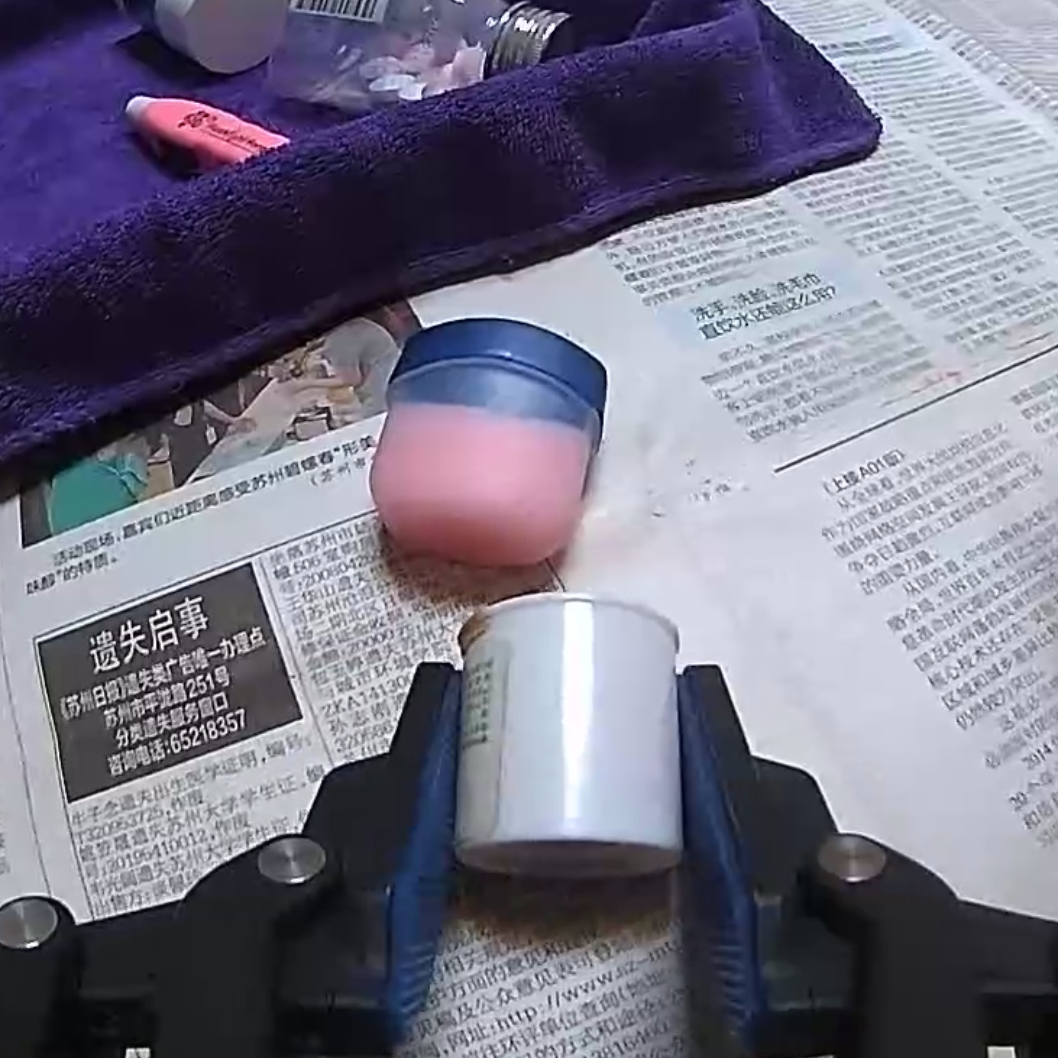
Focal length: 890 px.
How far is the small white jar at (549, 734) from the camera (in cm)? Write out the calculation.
True size ≈ 2.6 cm
Edge pixels: (462, 734), (678, 734)
Size in the image = 678 - 462 = 216 px
Distance from the camera = focal length · true size / size in the image = 890 · 2.6 / 216 = 10.7 cm
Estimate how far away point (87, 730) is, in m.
0.124
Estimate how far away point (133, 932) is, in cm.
6.9
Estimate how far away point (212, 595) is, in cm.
13.9
